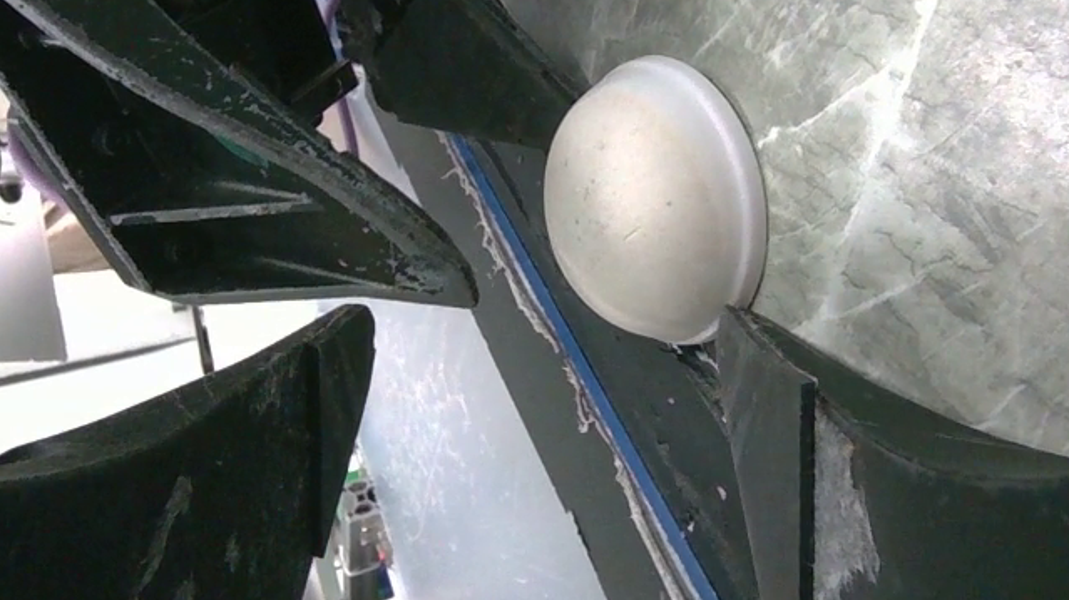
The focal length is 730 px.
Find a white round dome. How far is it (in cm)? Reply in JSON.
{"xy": [654, 193], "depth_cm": 14.5}
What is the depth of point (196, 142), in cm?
15.2
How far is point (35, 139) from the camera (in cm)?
14.1
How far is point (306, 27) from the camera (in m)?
0.205
